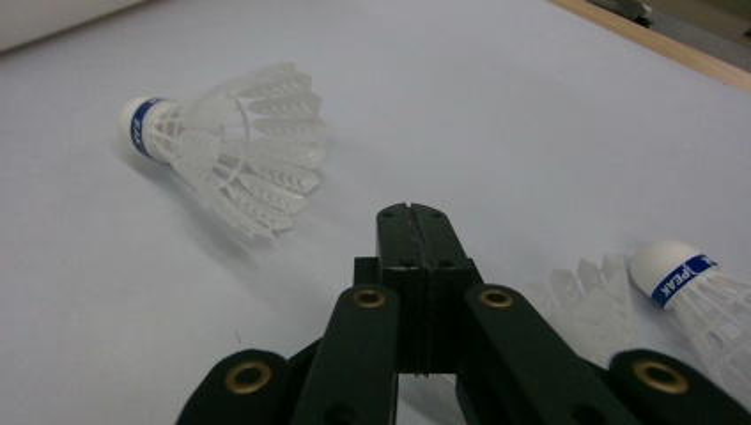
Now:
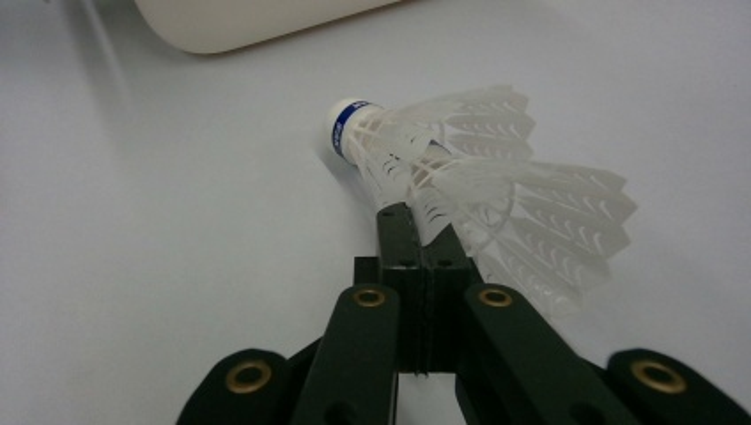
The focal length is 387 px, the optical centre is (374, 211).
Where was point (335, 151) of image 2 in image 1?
[139, 152]
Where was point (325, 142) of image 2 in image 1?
[126, 145]
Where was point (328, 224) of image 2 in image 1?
[147, 231]
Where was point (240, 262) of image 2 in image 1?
[51, 297]
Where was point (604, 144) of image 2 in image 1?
[391, 104]
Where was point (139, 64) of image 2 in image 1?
out of view
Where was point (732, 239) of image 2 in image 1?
[488, 161]
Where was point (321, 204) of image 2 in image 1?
[135, 214]
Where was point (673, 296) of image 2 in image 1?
[455, 214]
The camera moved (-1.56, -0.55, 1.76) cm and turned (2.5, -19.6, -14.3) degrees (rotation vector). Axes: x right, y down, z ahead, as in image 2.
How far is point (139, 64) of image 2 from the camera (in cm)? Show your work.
Same point in image 1: out of view, so can't triangulate
Depth ≈ 21.2 cm
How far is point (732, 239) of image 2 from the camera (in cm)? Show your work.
Same point in image 1: (488, 161)
Lens distortion: small
Corrected for the turn = (488, 161) rotated by (-2.5, 19.6, 14.3) degrees = (662, 224)
Parallax in x = 662 - 732 = -70 px
Pixels from centre = 662 - 374 = 288 px
Depth = (focal length · move right - pixels from centre · move ahead) / parallax = (387 · (-1.56) - 288 · 1.76) / (-70) = (-603.72 - 506.88) / (-70) = -1110.6 / (-70) = 15.9 cm
